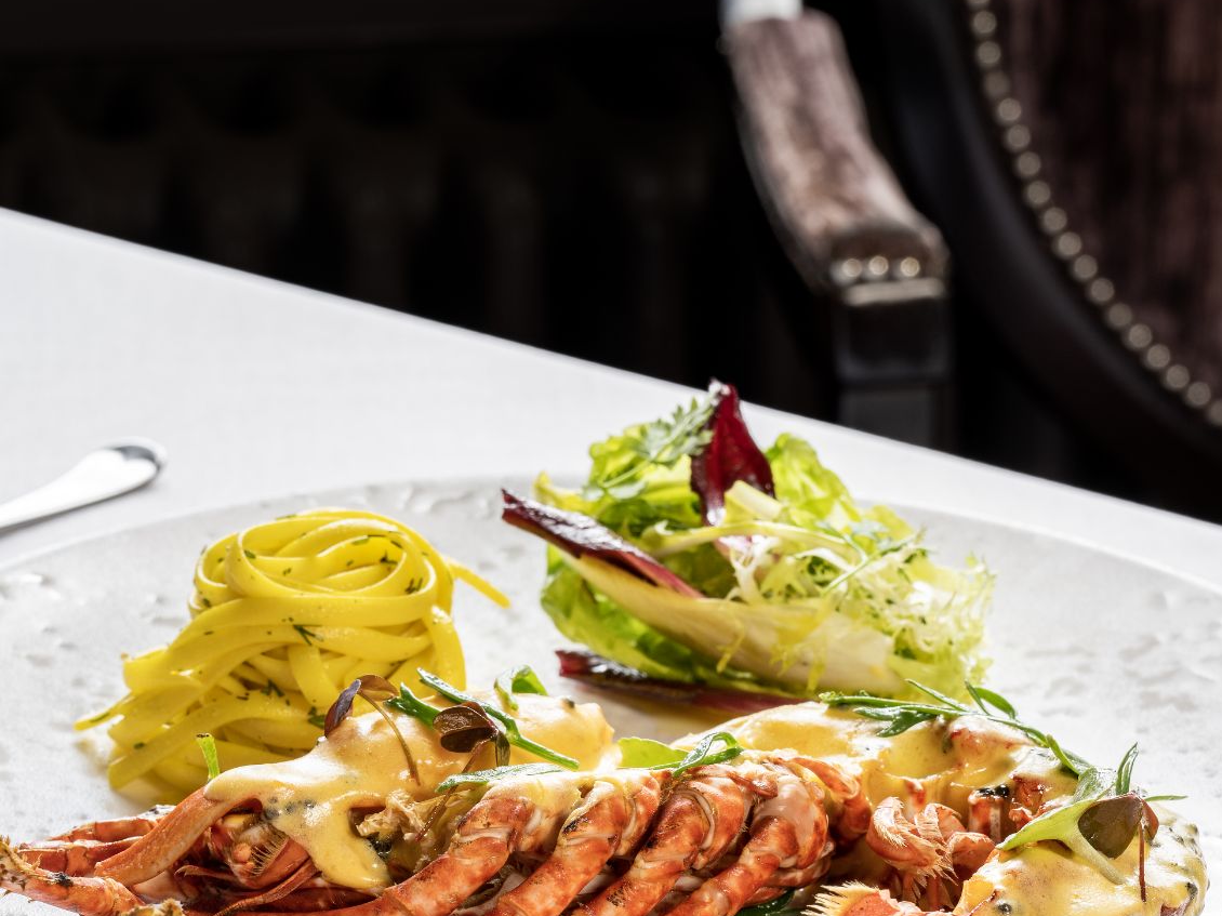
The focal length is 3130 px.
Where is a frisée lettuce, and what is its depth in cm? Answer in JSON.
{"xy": [749, 565], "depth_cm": 66.5}
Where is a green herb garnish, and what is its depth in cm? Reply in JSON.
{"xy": [953, 709], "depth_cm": 54.5}
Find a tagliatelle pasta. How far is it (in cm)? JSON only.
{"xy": [283, 640], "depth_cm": 61.7}
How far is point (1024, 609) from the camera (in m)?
0.661
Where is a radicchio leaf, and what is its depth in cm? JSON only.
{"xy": [662, 687], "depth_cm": 65.9}
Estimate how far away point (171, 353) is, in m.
0.857
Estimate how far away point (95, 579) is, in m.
0.655
